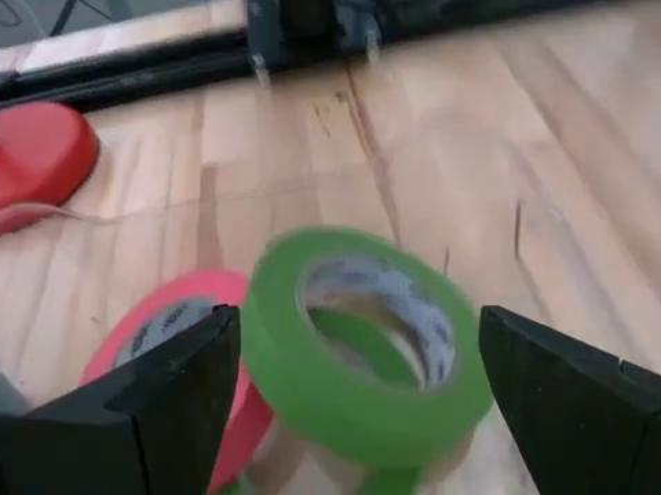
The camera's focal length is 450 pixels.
If the red-pink roll seen at [163, 323] is struck on the side facing away from the green tape roll seen at [361, 349], which way does it get knocked from the camera's view, left or right?
A: left B: right
Answer:
B
In the camera's image, would moving the red-pink roll seen at [163, 323] straight to the left head it toward the green tape roll seen at [361, 349]?
A: yes B: no
Answer:
B
